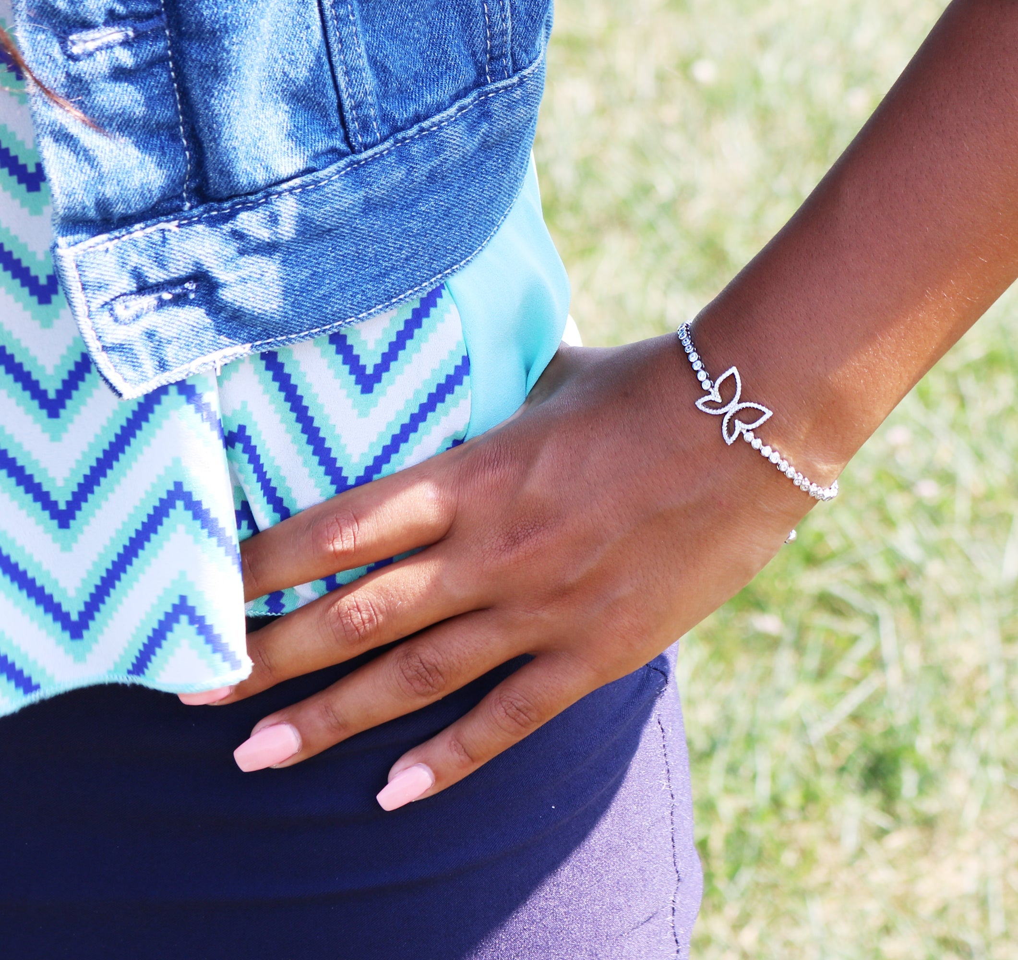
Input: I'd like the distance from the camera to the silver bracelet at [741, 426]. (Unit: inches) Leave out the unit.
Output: 16.4
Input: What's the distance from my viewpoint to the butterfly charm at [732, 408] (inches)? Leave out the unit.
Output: 16.4
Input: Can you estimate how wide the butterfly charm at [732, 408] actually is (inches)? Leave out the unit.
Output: 0.6
